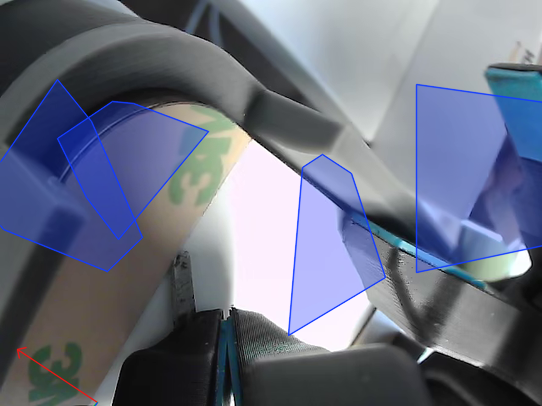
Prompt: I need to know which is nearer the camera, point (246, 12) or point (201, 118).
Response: It looks like point (201, 118) is nearer.

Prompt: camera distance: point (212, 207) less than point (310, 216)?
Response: Yes.

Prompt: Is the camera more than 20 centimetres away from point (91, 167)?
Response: No.

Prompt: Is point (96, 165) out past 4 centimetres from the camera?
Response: Yes.

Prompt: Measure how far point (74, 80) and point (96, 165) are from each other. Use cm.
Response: Around 1.4 centimetres.

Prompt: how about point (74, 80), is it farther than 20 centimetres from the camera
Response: No.

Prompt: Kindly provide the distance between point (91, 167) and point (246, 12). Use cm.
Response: Estimated: 17.0 centimetres.

